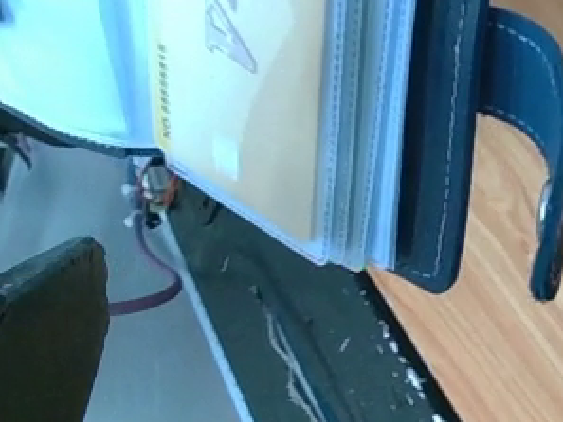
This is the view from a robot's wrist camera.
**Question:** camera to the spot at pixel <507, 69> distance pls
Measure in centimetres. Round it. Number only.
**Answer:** 14

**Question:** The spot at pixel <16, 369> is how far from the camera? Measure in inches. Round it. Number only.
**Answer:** 5

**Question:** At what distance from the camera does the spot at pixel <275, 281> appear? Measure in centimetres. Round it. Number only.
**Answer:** 45

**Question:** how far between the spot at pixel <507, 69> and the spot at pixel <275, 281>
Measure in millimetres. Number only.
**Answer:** 323

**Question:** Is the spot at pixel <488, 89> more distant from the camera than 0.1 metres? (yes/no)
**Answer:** Yes.

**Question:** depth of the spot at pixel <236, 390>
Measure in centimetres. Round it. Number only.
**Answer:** 48

